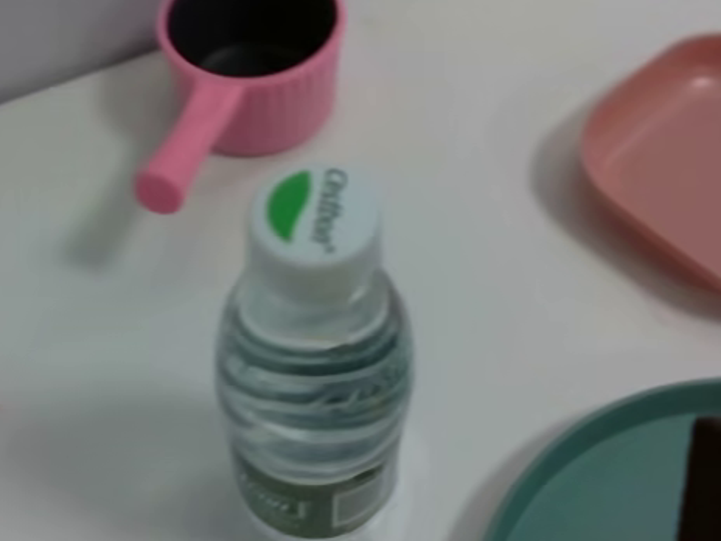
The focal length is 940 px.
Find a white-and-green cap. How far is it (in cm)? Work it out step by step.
Location: (316, 215)
Opposite edges: (314, 167), (314, 302)
Apparent span = 302 − 167 = 135 px
Real span ≈ 3.9 cm
Distance = focal length × real span / apparent span = 940 × 3.9 / 135 = 27.2 cm
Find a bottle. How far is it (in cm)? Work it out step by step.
Location: (316, 331)
Opposite edges: (216, 359), (411, 359)
Apparent span = 411 − 216 = 195 px
Real span ≈ 6.1 cm
Distance = focal length × real span / apparent span = 940 × 6.1 / 195 = 29.4 cm
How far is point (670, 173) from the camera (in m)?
0.460
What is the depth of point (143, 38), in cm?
55.6
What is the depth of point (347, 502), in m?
0.325
